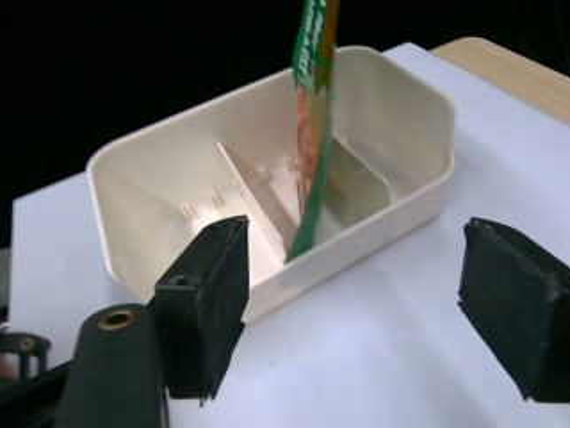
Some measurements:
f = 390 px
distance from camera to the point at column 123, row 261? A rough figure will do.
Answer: Approx. 9 in.
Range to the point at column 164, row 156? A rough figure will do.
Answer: Approx. 12 in.
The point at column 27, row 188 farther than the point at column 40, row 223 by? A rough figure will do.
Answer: Approx. 24 in.
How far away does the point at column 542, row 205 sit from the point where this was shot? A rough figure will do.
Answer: Approx. 11 in.
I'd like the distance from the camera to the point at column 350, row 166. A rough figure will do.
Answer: Approx. 11 in.
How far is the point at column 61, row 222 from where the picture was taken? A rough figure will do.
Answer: Approx. 16 in.
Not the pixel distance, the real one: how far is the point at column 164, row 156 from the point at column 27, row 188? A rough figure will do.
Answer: Approx. 35 in.
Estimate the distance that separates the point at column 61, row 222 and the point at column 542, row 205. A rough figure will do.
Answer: Approx. 17 in.
